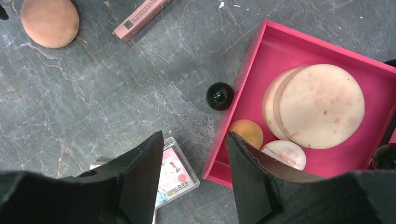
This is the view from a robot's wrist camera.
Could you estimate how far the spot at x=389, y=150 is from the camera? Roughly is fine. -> 155mm
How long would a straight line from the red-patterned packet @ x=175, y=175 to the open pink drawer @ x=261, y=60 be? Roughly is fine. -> 161mm
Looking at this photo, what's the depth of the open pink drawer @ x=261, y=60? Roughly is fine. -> 231mm
